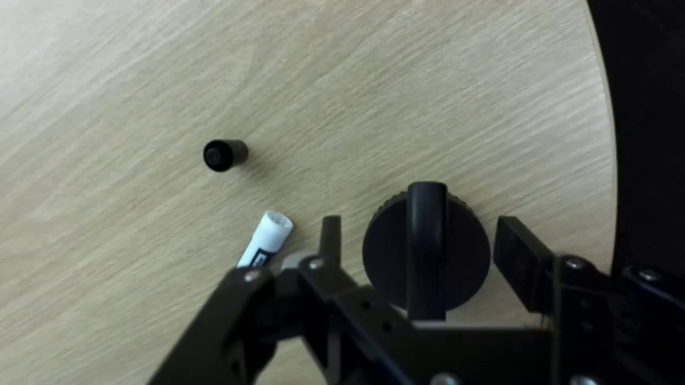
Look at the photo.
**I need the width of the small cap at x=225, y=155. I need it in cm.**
1.7 cm

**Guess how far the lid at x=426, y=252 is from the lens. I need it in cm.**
17.5 cm

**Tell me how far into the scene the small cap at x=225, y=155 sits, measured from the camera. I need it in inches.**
8.6 in

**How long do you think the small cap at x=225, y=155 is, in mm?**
27 mm

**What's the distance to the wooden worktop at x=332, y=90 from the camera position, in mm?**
228 mm

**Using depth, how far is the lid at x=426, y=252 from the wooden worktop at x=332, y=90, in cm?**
11.0 cm

